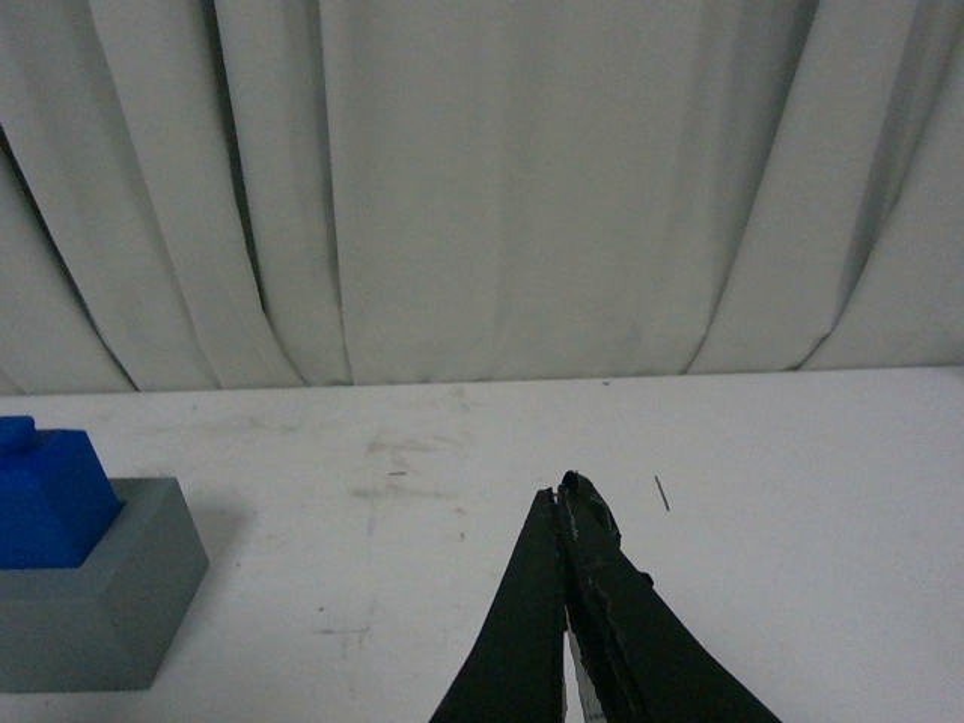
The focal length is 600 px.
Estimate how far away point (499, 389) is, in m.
0.590
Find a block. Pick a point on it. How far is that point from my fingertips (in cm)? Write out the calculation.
Where the fingertips would meet: pixel (529, 503), depth ≈ 10.0 cm
Block: pixel (57, 500), depth ≈ 29.5 cm
Forward = object depth − fingertip depth = 29.5 − 10.0 = 19.5 cm
Right of the fingertips ≈ -21.9 cm
Down from the fingertips ≈ 4.3 cm
Straight-line distance = √(forward² + right² + down²) = √(19.5² + (-21.9)² + 4.3²) = 29.6 cm
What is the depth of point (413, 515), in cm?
44.7
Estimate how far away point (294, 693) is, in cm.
33.1
